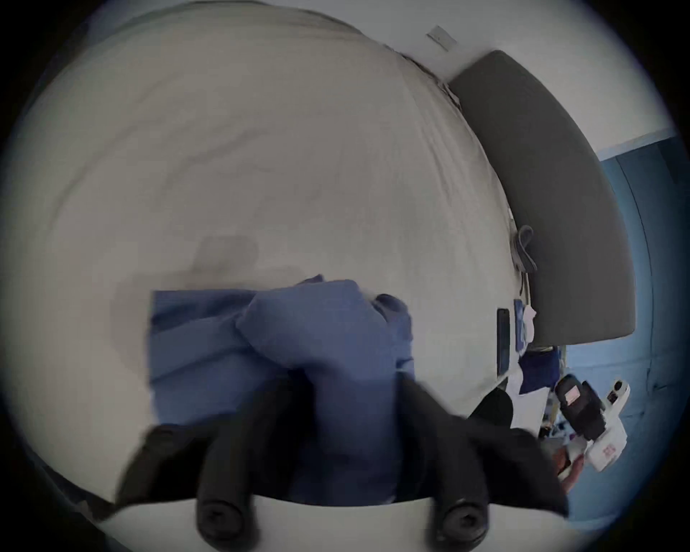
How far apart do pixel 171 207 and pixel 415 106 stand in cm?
57.9

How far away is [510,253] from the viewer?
518mm

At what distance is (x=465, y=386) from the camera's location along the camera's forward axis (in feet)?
0.904

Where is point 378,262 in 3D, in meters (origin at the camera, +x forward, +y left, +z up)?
(0.218, -0.036, 0.016)

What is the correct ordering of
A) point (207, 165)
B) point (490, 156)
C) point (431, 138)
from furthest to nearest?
point (490, 156) > point (431, 138) > point (207, 165)

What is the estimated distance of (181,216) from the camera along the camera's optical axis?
0.415 ft

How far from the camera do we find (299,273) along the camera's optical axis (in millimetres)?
171

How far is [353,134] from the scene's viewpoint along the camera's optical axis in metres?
0.244

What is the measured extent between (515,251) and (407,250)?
0.551 m

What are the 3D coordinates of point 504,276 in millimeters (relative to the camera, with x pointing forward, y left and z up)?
(445, -429, 1)

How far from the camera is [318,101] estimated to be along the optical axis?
8.96 inches

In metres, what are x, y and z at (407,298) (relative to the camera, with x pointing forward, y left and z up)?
(0.230, -0.072, -0.026)

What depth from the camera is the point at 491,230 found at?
44.7 cm

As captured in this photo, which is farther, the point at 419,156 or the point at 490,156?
the point at 490,156

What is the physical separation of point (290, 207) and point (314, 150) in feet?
0.285

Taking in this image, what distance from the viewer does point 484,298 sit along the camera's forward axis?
0.349 meters

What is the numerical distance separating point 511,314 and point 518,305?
70mm

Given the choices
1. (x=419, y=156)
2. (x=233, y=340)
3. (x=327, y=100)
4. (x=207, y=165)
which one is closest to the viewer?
(x=233, y=340)

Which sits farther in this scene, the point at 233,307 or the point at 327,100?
the point at 327,100

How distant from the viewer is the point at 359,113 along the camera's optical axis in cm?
26.5

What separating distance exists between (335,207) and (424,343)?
0.193 meters

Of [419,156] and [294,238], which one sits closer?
[294,238]

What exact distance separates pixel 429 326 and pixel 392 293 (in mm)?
76
